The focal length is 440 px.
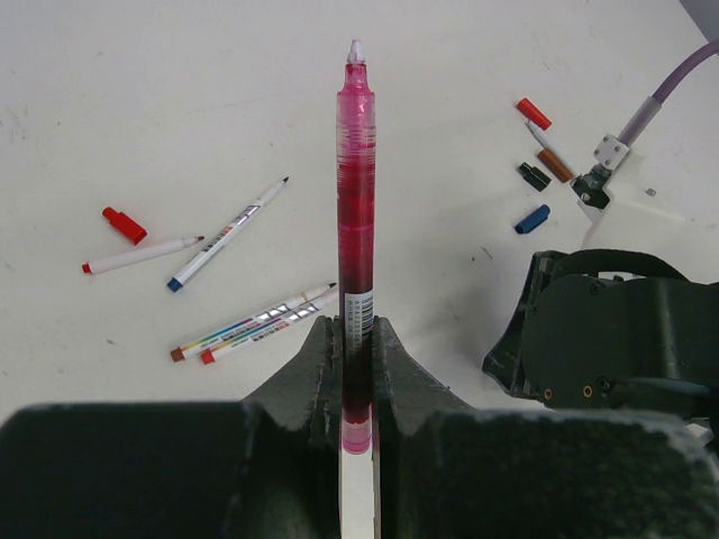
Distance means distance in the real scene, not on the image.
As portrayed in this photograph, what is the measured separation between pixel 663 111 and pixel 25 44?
26.74 inches

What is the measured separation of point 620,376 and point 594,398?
14 millimetres

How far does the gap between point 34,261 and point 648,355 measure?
0.381 m

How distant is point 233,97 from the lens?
401 millimetres

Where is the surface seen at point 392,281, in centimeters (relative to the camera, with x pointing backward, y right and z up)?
(-38.2, 2.8, -0.6)

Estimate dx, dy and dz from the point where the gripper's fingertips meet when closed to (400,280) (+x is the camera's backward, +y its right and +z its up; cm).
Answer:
(-23.4, 3.5, 1.3)

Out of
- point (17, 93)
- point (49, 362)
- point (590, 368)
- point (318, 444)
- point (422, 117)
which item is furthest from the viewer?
point (422, 117)

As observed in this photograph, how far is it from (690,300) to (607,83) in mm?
479

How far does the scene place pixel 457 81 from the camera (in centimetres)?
47.2

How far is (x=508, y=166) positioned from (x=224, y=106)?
0.284 meters

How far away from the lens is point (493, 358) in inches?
13.93

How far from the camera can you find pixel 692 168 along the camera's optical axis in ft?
1.695

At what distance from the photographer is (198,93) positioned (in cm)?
39.4

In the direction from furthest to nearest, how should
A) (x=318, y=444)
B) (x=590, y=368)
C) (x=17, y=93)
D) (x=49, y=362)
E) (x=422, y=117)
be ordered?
(x=422, y=117)
(x=17, y=93)
(x=49, y=362)
(x=590, y=368)
(x=318, y=444)

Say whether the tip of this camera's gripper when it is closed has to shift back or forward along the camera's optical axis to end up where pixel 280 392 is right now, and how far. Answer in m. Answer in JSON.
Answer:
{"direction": "back", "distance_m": 0.067}

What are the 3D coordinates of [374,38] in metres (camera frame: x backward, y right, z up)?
(-0.464, 0.016, 0.249)

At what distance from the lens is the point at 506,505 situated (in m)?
0.029

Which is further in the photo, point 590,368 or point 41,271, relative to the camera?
point 41,271

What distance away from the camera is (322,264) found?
0.371 metres

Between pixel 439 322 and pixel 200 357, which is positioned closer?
pixel 200 357

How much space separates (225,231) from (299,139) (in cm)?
11.6

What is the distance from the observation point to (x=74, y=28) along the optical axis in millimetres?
386

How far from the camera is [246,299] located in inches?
13.66

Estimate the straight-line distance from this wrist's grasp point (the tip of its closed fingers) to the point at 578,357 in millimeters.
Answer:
95

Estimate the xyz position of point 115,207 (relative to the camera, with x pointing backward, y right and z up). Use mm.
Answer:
(-345, -193, 53)

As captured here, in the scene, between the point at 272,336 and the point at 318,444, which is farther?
the point at 272,336

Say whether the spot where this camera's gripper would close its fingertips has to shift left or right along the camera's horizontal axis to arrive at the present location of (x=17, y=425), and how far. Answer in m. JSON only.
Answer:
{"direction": "left", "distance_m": 0.026}
